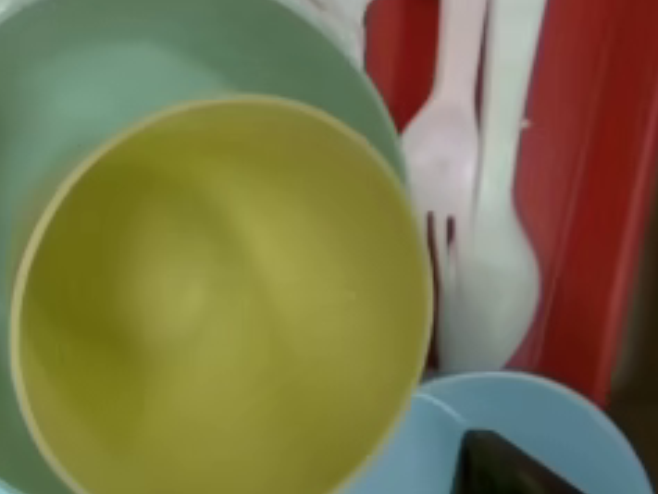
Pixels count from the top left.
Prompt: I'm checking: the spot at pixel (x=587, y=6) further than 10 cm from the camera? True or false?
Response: True

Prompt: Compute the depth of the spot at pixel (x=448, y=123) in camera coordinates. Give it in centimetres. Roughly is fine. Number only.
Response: 27

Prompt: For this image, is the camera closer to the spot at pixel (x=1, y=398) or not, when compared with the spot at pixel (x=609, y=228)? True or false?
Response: True

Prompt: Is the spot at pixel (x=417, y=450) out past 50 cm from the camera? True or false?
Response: False

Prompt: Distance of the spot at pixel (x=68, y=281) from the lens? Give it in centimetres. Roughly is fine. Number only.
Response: 22

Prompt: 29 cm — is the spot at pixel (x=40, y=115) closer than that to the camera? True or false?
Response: True

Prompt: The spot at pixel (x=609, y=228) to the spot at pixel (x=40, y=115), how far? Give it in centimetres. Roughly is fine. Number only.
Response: 17

